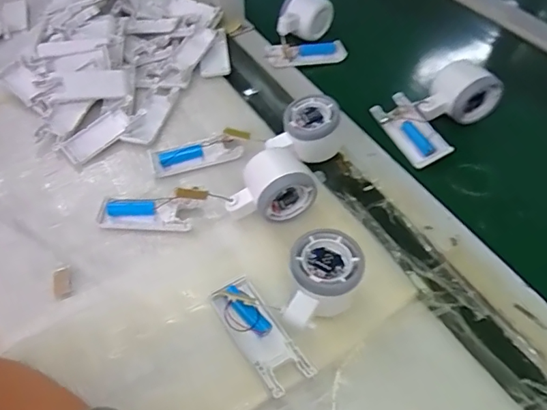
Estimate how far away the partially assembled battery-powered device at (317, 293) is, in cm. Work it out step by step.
Edges: (234, 341), (364, 257)
Real size ≈ 12.8 cm
Size in pixels = √((364 - 234)² + (341 - 257)²) = 155 px
Focal length ≈ 470 px
Depth = focal length · real size / size in pixels = 470 · 12.8 / 155 = 38.8 cm
